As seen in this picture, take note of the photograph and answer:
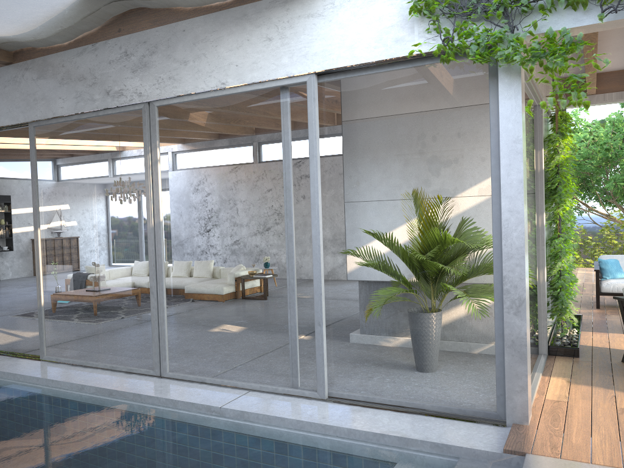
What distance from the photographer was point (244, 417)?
4.37 meters

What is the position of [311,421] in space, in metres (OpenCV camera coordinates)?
(-0.01, 1.42, 4.08)

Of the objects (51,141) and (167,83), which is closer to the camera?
(167,83)

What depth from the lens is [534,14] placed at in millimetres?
3667

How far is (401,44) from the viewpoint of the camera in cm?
410

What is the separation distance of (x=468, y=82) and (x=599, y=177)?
14648 mm

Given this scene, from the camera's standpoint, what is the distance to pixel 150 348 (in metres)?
5.45

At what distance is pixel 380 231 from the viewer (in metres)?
4.35

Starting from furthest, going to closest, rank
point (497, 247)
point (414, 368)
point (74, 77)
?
point (74, 77) → point (414, 368) → point (497, 247)

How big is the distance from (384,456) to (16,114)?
5.50 meters

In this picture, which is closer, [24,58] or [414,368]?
[414,368]

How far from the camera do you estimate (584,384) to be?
183 inches

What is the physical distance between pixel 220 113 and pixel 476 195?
7.86 feet

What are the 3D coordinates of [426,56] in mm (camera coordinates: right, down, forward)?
(872, -1344, 4104)

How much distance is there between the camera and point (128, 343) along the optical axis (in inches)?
220

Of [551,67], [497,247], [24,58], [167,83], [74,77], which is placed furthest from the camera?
[24,58]

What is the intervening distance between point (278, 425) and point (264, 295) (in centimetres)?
112

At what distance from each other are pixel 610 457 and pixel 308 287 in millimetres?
2436

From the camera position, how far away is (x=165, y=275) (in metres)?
5.32

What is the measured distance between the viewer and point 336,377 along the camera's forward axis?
4590 mm

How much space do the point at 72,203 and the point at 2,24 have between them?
1.85 m

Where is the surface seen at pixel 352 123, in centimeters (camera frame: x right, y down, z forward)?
(33, -91, 442)
